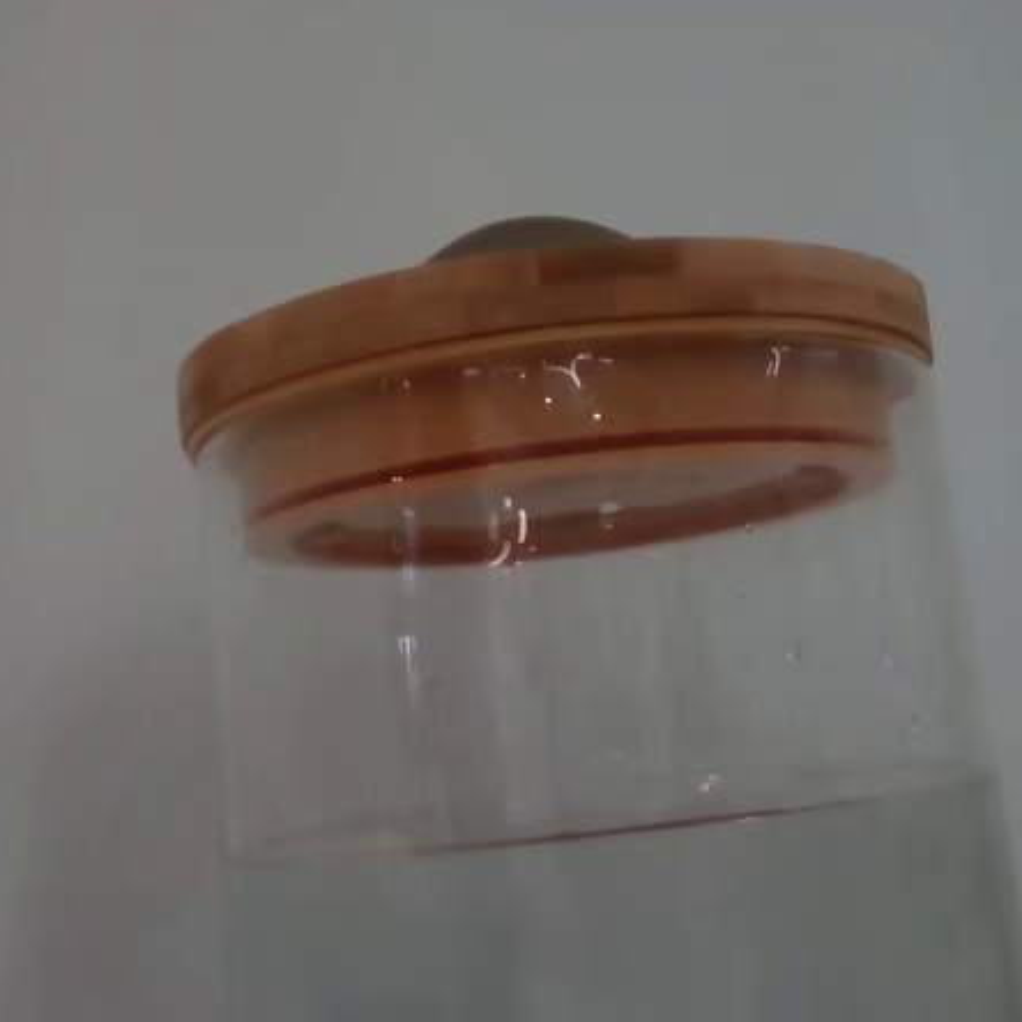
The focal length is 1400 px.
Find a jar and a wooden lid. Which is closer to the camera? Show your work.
Jar: at (604, 710), depth ≈ 25.8 cm
Wooden lid: at (484, 302), depth ≈ 21.5 cm
Comparison: 21.5 < 25.8
Answer: wooden lid
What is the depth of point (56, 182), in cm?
38.2
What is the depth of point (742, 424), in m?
0.23
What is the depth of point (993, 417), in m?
0.49
